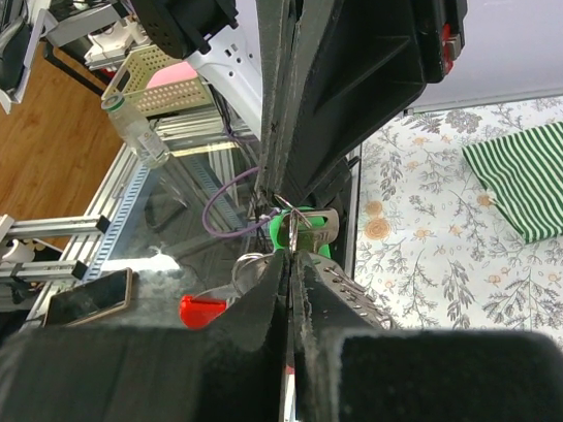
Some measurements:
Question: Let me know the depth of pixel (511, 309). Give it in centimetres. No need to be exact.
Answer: 49 cm.

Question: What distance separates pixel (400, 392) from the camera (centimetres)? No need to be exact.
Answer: I'd estimate 3 cm.

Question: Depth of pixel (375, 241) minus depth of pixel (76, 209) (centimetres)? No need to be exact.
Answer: That's about -144 cm.

